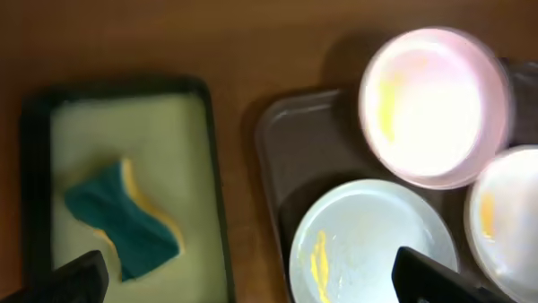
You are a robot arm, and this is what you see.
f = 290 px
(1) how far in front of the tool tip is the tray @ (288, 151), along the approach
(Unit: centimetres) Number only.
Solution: 24.4
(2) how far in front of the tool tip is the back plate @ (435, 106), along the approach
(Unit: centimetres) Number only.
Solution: 28.9
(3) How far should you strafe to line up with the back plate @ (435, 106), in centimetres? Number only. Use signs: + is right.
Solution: +23.2
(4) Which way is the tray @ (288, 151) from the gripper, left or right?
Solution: right
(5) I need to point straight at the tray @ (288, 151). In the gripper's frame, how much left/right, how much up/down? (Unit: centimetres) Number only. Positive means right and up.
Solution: +4.3, -6.9
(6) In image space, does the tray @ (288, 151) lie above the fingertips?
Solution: yes
